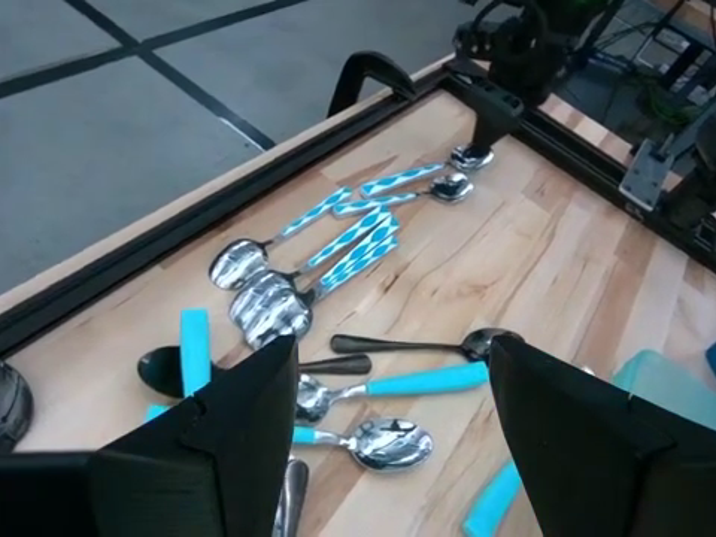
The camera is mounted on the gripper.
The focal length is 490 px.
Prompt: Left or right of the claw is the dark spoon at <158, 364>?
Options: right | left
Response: left

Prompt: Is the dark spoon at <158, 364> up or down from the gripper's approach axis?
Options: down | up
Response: down

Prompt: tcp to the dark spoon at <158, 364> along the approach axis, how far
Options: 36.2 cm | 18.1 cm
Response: 18.1 cm

